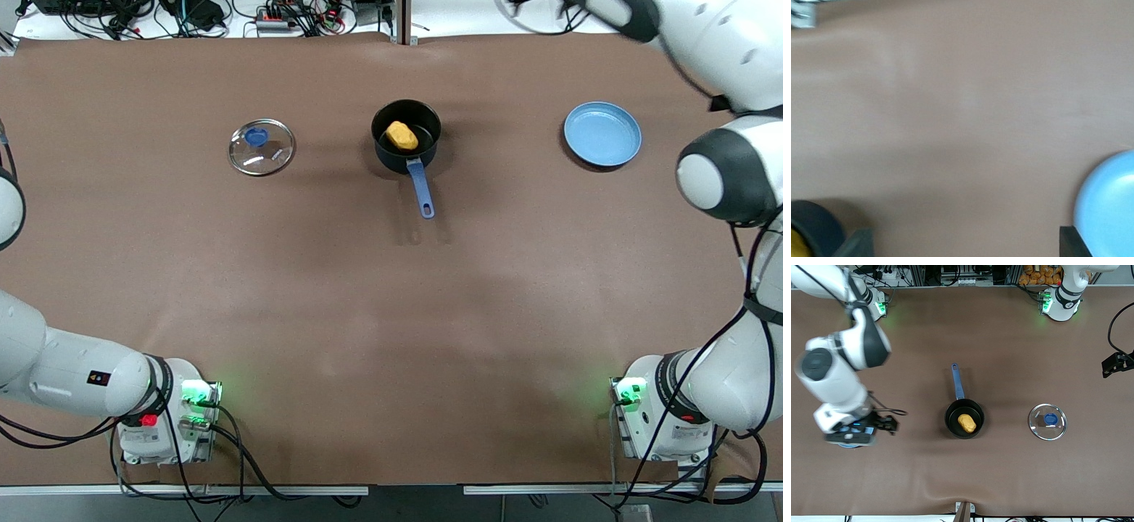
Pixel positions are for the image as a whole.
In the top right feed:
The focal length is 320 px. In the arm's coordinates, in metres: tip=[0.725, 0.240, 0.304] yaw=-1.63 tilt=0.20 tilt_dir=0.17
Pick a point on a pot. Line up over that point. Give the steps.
Pot: pixel (807, 218)
Where the gripper would land: (988, 173)
Offset right in the image ~ -0.234 m
Offset up in the image ~ -0.050 m
Image right, in the arm's axes = (cos(yaw), sin(yaw)) = (cos(-1.63), sin(-1.63)) = (-0.059, -0.998)
Image up, in the arm's axes = (-sin(yaw), cos(yaw)) = (0.998, -0.059)
Move = offset right * image right + offset up * image up = -0.234 * (-0.059, -0.998) + (-0.050) * (0.998, -0.059) = (-0.036, 0.236) m
Target = tip + move = (0.725, 0.240) + (-0.036, 0.236) = (0.689, 0.476) m
Distance to move = sqrt((-0.036)**2 + 0.236**2) = 0.239 m
Lined up before the move (within 0.02 m)? 0.239 >= 0.02, so no
